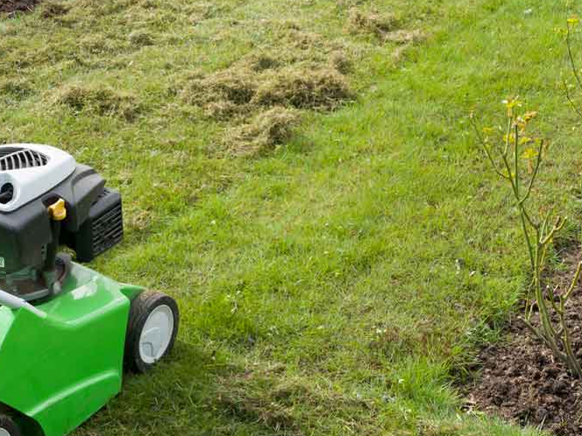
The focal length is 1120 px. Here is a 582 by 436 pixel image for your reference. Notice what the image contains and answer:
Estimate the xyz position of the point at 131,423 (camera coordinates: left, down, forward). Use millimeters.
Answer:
(534, 685, 3735)

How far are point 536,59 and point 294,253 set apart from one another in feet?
8.87

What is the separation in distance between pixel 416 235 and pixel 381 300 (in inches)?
21.1

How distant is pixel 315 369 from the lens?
4.06 m

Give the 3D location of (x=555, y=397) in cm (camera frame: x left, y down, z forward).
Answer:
(-91, 62, 395)

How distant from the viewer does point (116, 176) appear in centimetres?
529

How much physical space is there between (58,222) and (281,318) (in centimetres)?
110

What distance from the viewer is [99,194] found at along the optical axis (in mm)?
3744

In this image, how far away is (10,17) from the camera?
23.7ft

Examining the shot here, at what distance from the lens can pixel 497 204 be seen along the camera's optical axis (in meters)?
5.17

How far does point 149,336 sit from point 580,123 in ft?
9.94

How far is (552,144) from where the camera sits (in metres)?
5.77

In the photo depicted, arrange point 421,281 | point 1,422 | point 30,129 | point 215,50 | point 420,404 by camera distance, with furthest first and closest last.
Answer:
point 215,50 > point 30,129 > point 421,281 > point 420,404 > point 1,422

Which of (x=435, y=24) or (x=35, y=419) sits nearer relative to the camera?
(x=35, y=419)

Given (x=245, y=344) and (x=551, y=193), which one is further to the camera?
(x=551, y=193)

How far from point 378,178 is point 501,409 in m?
1.72

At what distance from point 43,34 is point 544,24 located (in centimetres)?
319

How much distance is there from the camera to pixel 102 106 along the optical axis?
234 inches

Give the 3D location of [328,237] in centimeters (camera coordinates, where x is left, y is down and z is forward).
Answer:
(-16, 8, 488)

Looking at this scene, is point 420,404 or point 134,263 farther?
point 134,263

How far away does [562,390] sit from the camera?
158 inches

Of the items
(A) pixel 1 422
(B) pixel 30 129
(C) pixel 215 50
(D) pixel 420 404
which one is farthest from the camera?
(C) pixel 215 50

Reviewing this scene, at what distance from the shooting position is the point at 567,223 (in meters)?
5.05
